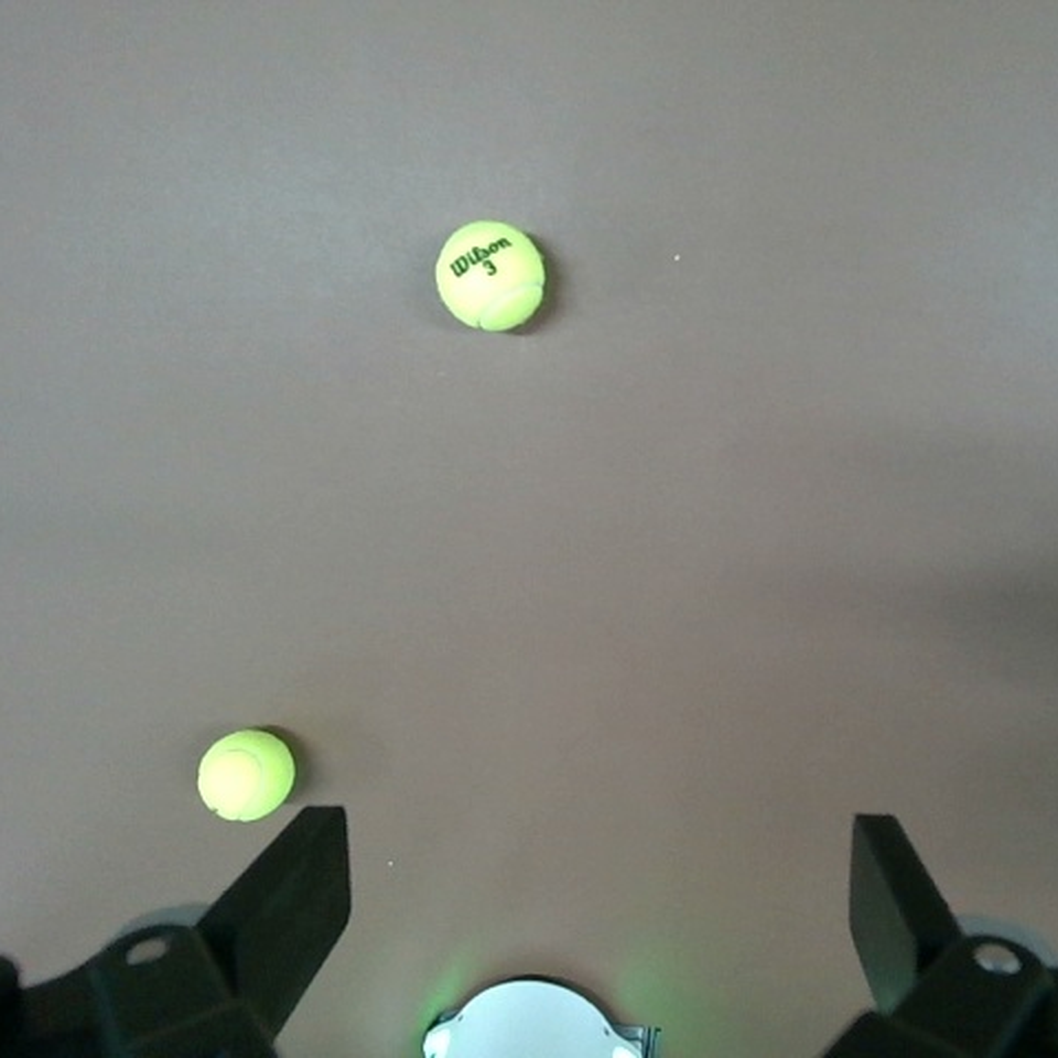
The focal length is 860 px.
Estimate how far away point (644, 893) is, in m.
0.705
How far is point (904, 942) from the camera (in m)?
0.117
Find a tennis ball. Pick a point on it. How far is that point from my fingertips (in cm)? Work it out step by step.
Where the fingertips would meet: pixel (601, 861), depth ≈ 16.4 cm
Tennis ball: pixel (488, 263), depth ≈ 52.7 cm
Ahead = object depth − fingertip depth = 52.7 − 16.4 = 36.3 cm
Right of the fingertips ≈ -9.3 cm
Down from the fingertips ≈ -23.2 cm
Straight-line distance = √(ahead² + right² + down²) = √(36.3² + (-9.3)² + (-23.2)²) = 44.1 cm
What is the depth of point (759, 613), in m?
0.641
